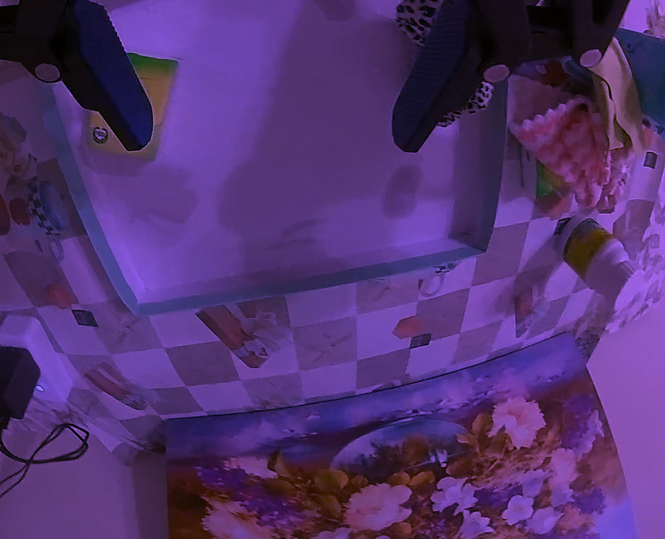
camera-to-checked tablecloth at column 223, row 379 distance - 0.35 m.
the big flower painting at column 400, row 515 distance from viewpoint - 0.33 m.
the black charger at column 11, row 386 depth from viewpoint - 0.22 m.
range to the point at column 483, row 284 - 0.35 m.
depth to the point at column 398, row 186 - 0.26 m.
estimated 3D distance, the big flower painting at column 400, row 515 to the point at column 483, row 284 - 0.27 m.
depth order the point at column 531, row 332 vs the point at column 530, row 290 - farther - The point at column 531, row 332.
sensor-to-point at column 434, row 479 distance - 0.36 m.
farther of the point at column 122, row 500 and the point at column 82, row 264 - The point at column 122, row 500.
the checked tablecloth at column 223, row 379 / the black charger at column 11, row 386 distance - 0.22 m.
